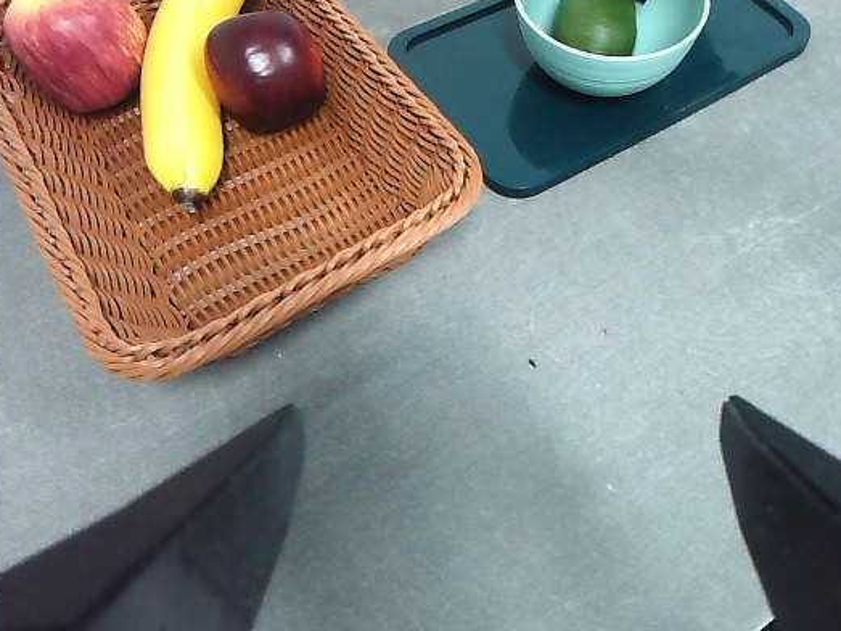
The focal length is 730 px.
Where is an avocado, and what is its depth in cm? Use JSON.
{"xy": [594, 20], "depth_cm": 45.3}
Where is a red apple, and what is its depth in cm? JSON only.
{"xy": [76, 36], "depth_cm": 40.0}
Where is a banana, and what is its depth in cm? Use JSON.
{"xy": [184, 140], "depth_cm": 39.3}
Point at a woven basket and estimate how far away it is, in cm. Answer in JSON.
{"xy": [322, 203], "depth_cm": 41.9}
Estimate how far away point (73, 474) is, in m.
0.34
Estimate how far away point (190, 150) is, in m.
0.39
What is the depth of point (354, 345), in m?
0.38
